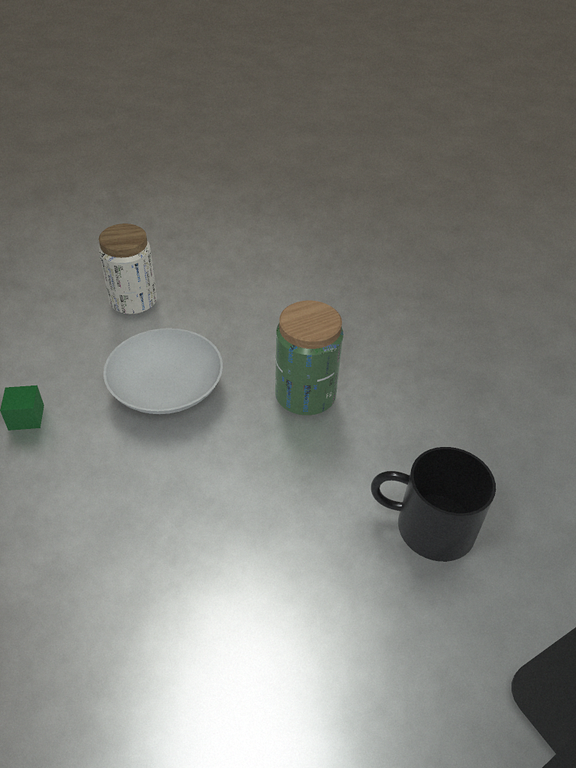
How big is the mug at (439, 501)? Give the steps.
Real size ~ 11.5 cm
Opposite edges: (399, 530), (487, 468)
Size in the image = sqrt((487 - 399)**2 + (530 - 468)**2) = 108 px
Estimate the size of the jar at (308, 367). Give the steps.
Real size ~ 14.2 cm
Opposite edges: (307, 415), (310, 301)
Size in the image = sqrt((310 - 307)**2 + (415 - 301)**2) = 114 px
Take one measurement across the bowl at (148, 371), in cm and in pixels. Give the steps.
Real size ~ 14.8 cm
Opposite edges: (103, 371), (221, 371)
Size in the image = 221 - 103 = 118 px
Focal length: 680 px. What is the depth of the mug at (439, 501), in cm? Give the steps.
Distance = focal length * real size / size in the image = 680 * 11.5 / 108 = 72.4 cm
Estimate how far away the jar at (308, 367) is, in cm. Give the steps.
Distance = focal length * real size / size in the image = 680 * 14.2 / 114 = 84.7 cm
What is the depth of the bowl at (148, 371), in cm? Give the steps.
Distance = focal length * real size / size in the image = 680 * 14.8 / 118 = 85.3 cm
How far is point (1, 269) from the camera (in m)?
1.046
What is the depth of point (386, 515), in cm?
75.5
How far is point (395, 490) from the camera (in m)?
0.778
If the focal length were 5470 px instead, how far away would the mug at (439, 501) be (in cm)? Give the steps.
Distance = focal length * real size / size in the image = 5470 * 11.5 / 108 = 582.5 cm
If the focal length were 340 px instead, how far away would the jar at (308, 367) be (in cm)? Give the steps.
Distance = focal length * real size / size in the image = 340 * 14.2 / 114 = 42.4 cm
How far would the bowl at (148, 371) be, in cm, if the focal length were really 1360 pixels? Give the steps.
Distance = focal length * real size / size in the image = 1360 * 14.8 / 118 = 170.6 cm
